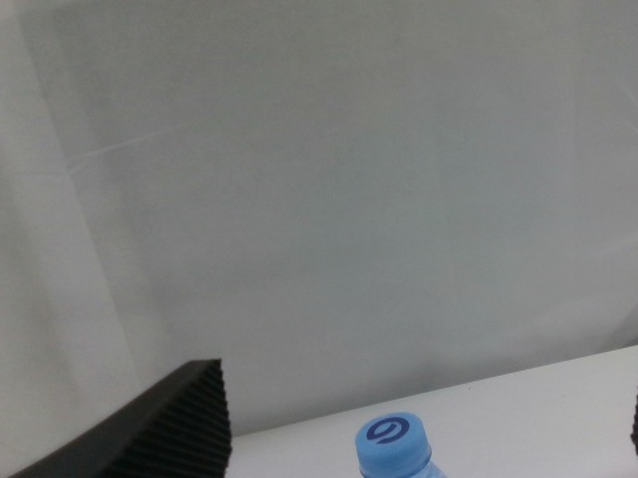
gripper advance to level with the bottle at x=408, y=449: 114 millimetres
